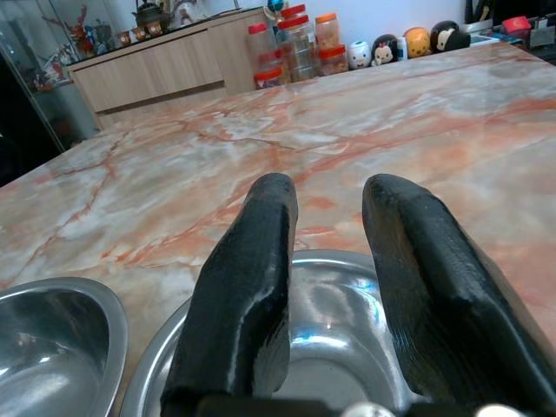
Which is more close to camera, the surface at (441, 49) or the surface at (195, 67)? Answer in a sentence. Answer: It looks like the surface at (195, 67) is nearer.
Is it the surface at (407, 82) or the surface at (99, 274) that's closer to the camera? Tell me briefly. Answer: the surface at (99, 274)
camera to the surface at (308, 266) distance pls
Use cm. Tell me briefly. Answer: Looks like 16.7 centimetres.
